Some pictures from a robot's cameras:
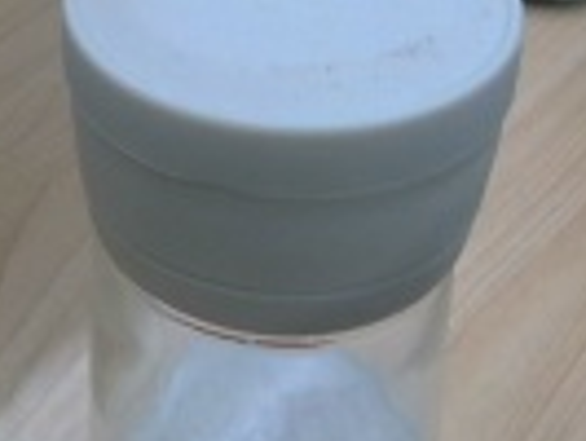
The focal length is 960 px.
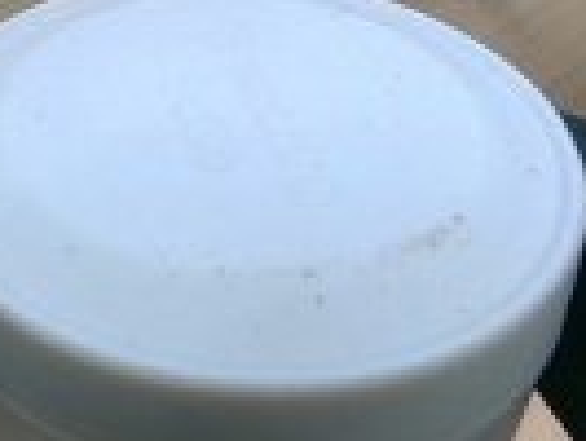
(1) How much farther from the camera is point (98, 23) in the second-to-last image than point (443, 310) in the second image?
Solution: 6.4 cm
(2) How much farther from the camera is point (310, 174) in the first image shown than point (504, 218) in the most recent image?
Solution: 5.1 cm
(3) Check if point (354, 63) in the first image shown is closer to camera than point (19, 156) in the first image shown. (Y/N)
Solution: Y
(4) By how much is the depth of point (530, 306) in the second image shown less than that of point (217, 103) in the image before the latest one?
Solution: 5.3 cm
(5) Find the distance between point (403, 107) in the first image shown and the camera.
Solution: 12.8 cm
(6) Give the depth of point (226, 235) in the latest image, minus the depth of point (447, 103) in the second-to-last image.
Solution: -5.7 cm
